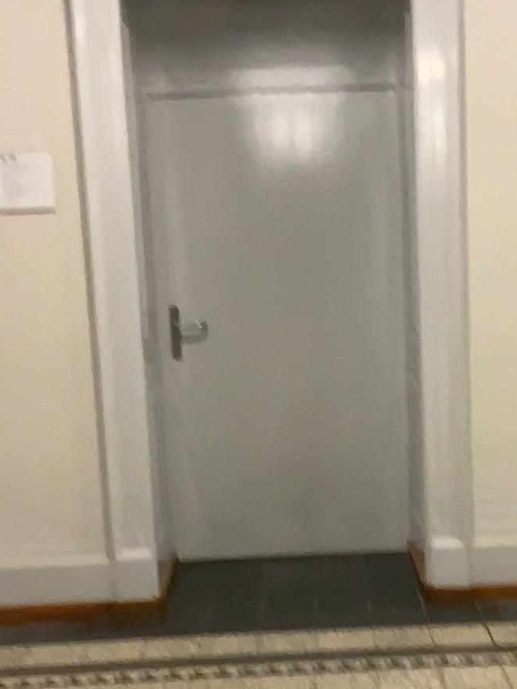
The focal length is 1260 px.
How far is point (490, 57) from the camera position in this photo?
14.7 ft

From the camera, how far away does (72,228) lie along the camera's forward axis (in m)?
4.58

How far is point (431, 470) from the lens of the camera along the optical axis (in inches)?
181

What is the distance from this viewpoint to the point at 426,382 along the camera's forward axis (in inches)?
181

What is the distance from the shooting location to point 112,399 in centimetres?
465

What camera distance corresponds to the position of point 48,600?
472cm

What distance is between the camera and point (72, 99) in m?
4.52

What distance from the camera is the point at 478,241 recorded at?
14.9 ft
